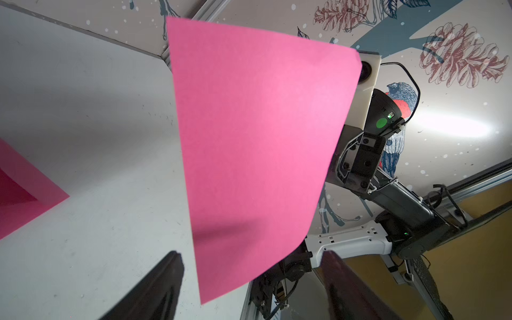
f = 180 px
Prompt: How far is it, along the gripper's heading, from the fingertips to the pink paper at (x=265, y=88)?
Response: approximately 1.6 centimeters

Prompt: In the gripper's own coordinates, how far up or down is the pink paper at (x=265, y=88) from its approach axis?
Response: up by 7.8 centimeters

